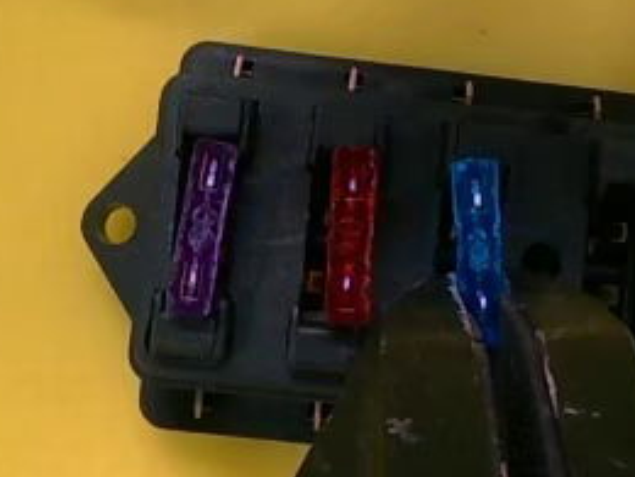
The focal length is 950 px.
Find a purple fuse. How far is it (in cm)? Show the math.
Pixel: (211, 167)
Edges: (188, 314), (216, 140)
Size in pixels = sqrt((216 - 188)^2 + (314 - 140)^2) = 176 px
True size ≈ 2.0 cm
Depth = focal length * true size / size in pixels = 950 * 2.0 / 176 = 10.8 cm
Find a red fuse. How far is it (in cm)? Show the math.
Pixel: (352, 192)
Edges: (345, 326), (356, 148)
Size in pixels = sqrt((356 - 345)^2 + (326 - 148)^2) = 178 px
True size ≈ 2.1 cm
Depth = focal length * true size / size in pixels = 950 * 2.1 / 178 = 11.2 cm
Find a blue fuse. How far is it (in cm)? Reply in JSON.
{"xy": [477, 174], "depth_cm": 10.5}
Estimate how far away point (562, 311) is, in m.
0.087
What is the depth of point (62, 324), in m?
0.123
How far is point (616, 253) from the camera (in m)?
0.119
